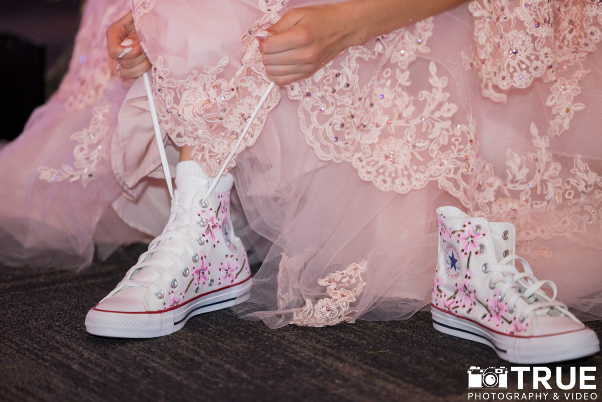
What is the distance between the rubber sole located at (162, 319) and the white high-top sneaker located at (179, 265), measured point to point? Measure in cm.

The real-world distance between the rubber sole located at (162, 319) and the white high-top sneaker located at (179, 265) is approximately 7.0 centimeters.

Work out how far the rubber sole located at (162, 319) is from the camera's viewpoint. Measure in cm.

Relative to the camera, the rubber sole located at (162, 319) sits at a depth of 95.9 centimeters.

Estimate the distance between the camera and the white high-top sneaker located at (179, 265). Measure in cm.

From where the picture was taken, the white high-top sneaker located at (179, 265) is about 98.9 centimeters away.

